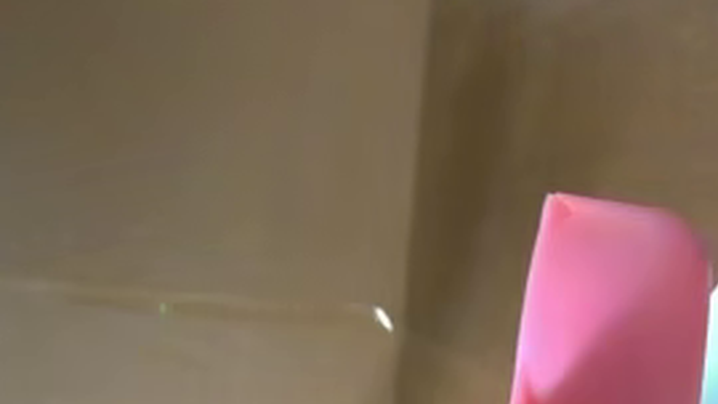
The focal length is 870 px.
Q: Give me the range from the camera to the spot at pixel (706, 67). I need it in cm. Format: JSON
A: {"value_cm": 43.0}
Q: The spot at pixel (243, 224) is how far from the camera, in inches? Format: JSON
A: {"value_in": 39.5}
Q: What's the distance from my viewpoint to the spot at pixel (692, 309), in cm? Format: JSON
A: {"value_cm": 10.7}
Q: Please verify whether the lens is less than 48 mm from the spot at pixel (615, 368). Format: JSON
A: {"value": false}
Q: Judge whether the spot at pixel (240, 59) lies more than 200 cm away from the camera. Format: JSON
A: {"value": false}
